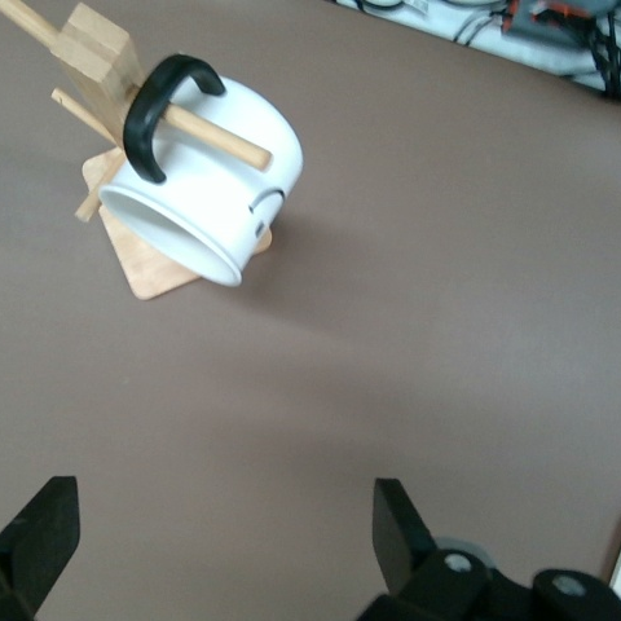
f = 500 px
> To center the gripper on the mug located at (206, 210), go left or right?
left
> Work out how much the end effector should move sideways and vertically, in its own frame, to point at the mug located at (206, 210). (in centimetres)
1.6 cm to the left / 10.8 cm up
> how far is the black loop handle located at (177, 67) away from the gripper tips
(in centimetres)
approximately 18.9 cm
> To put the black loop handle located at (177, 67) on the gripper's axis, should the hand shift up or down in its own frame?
up
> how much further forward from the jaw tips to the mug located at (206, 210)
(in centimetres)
approximately 10.2 cm
